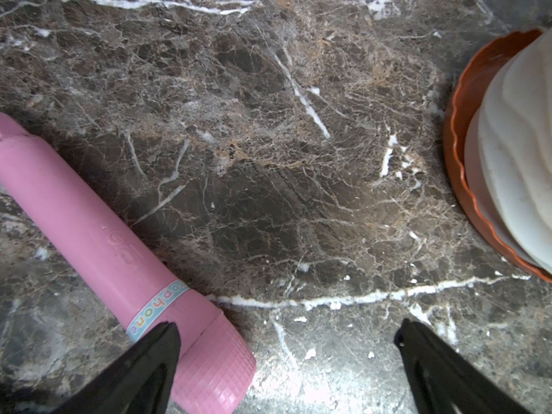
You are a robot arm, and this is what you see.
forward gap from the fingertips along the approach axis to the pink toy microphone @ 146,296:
0.028 meters.
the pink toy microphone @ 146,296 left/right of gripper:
Left.
